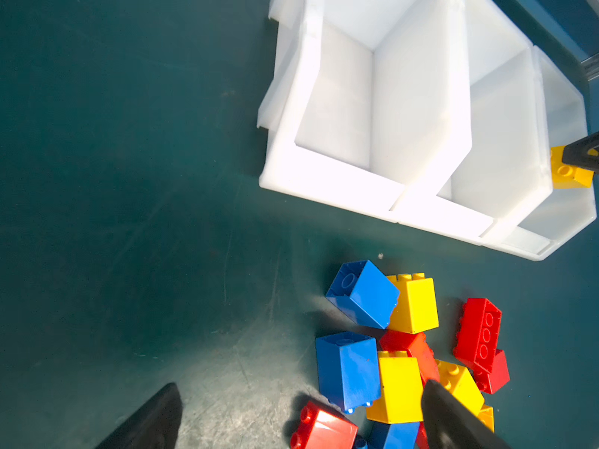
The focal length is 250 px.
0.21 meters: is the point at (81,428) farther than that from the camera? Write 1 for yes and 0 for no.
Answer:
0
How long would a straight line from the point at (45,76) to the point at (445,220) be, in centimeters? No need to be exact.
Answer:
about 28 centimeters
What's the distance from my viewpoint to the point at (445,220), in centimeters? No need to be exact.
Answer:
about 22 centimeters
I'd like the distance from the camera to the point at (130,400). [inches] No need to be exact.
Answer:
about 5 inches
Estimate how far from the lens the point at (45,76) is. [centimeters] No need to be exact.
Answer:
about 14 centimeters
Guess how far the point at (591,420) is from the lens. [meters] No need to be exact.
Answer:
about 0.36 meters
